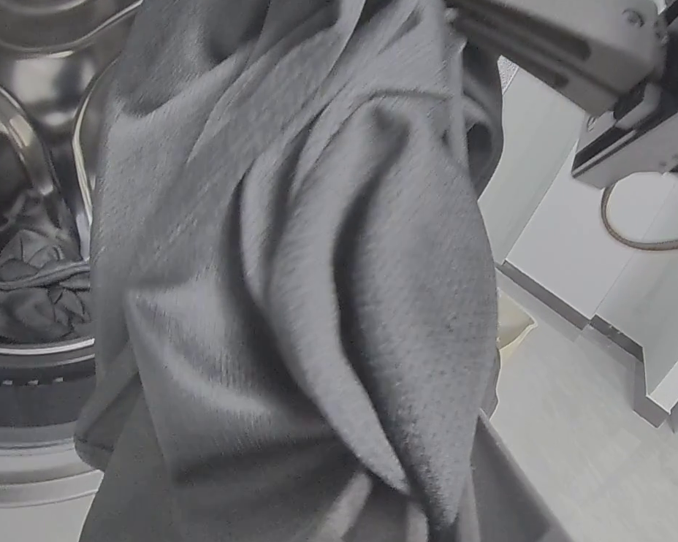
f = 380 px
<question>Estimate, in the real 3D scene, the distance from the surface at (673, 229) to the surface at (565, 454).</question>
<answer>181.3 cm</answer>
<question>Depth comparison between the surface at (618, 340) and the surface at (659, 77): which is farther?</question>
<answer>the surface at (618, 340)</answer>
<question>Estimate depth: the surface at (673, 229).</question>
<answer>177.7 cm</answer>
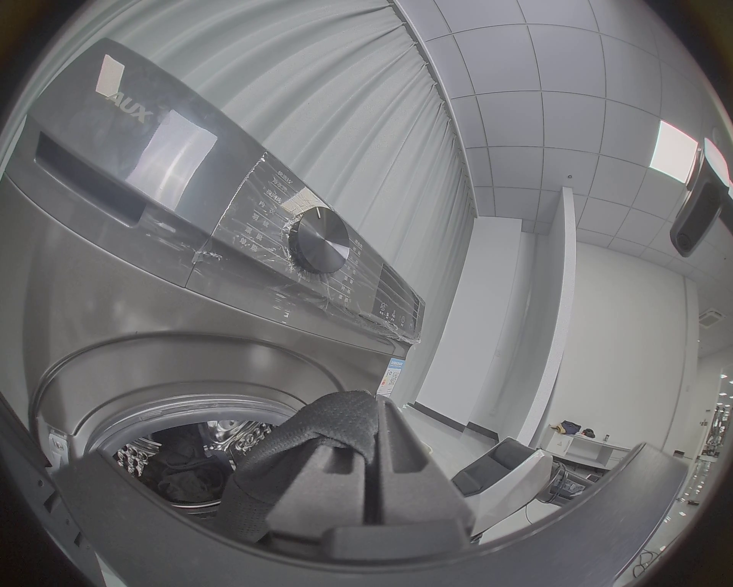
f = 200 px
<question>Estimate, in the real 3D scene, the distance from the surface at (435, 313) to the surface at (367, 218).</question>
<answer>148.4 cm</answer>
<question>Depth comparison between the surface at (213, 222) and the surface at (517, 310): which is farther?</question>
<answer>the surface at (517, 310)</answer>
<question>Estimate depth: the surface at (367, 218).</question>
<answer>98.3 cm</answer>
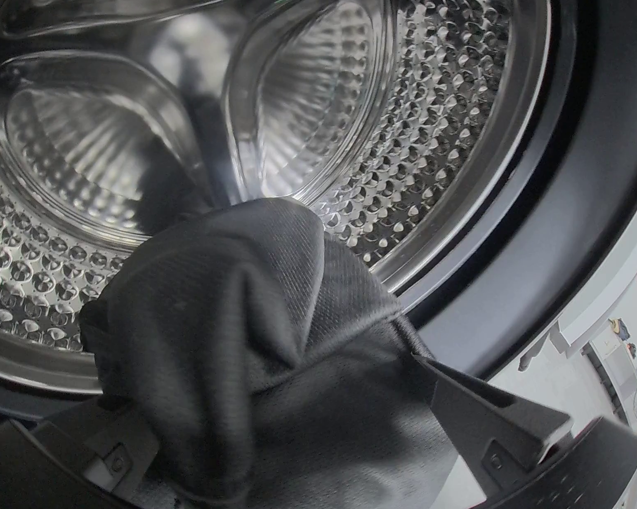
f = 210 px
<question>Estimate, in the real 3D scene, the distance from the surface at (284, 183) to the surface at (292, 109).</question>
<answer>10.4 cm</answer>
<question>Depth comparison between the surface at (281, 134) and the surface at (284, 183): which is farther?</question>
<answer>the surface at (284, 183)</answer>
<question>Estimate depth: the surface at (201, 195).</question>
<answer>25.1 cm</answer>
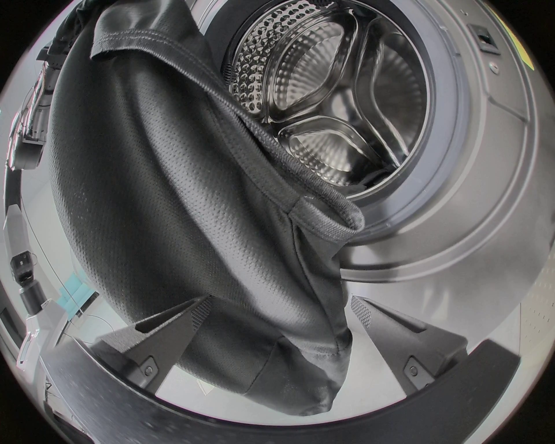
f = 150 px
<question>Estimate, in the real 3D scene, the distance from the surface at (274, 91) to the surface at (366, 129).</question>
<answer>31.2 cm</answer>
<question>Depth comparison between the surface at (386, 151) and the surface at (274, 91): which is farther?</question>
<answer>the surface at (274, 91)</answer>
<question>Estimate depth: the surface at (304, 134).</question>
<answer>41.9 cm</answer>
